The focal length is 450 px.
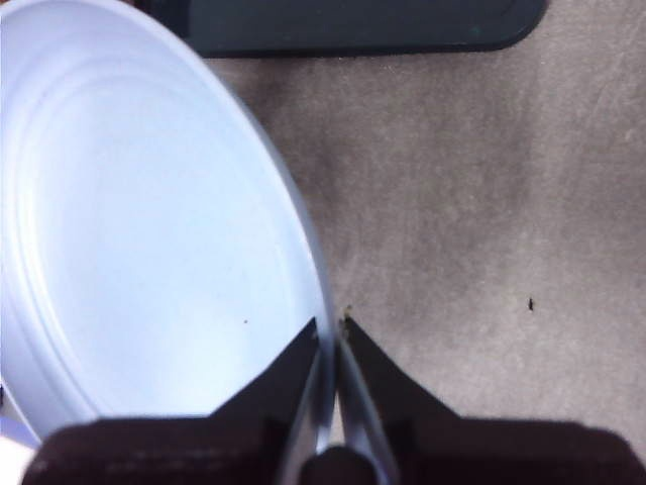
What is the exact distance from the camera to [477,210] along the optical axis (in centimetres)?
23.2

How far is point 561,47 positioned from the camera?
22.1 centimetres

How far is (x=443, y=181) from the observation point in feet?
0.786

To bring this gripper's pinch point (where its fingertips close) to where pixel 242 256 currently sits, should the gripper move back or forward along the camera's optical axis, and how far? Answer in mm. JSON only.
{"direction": "forward", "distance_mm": 35}

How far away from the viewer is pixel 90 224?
19.5cm

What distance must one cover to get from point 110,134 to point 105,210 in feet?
0.110

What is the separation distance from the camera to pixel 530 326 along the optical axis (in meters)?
0.220

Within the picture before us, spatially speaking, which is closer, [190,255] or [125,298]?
[190,255]

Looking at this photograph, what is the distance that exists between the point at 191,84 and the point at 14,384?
0.555ft

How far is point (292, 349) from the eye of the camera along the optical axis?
10.7 centimetres

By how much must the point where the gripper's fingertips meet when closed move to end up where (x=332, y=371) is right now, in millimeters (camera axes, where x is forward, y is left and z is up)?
(-7, 1, -4)

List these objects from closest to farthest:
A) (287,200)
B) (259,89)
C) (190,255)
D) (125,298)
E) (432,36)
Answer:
(287,200)
(190,255)
(125,298)
(432,36)
(259,89)

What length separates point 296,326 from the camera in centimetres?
15.0

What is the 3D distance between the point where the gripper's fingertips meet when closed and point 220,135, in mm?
76

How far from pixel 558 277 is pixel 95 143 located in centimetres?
21.0

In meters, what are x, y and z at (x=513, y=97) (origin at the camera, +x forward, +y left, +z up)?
(0.229, -0.091, 0.072)

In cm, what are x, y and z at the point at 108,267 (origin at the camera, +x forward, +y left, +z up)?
(19.8, 9.6, -1.1)

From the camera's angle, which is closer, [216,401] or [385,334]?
[216,401]

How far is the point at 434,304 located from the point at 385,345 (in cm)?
3.5

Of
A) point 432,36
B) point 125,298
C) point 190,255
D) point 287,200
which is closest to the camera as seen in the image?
point 287,200

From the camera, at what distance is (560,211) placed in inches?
8.57

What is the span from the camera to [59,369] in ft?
0.718

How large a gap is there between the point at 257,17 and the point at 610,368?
0.272 m

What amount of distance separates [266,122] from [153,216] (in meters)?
0.127

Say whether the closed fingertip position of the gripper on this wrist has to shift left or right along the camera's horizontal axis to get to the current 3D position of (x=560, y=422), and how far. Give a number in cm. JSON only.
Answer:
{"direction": "right", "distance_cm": 2.8}

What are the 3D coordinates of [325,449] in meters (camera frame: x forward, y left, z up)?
(0.075, 0.001, -0.034)

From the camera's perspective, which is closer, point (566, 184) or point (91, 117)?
point (91, 117)
